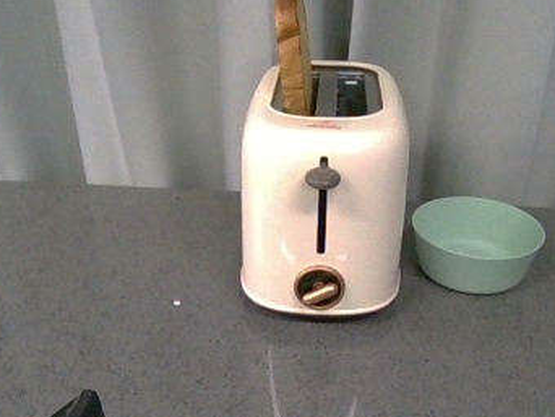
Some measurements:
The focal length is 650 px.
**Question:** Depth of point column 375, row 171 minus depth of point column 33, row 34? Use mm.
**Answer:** Approx. -272mm.

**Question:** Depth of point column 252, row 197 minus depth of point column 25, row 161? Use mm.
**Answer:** Approx. -303mm.

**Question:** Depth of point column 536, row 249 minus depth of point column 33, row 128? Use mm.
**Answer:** Approx. -242mm.

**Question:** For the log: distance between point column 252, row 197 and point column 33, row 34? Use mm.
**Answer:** Approx. 387mm.

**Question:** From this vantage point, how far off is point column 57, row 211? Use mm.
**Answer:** Approx. 742mm.

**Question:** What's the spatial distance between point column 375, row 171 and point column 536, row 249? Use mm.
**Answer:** Approx. 184mm.

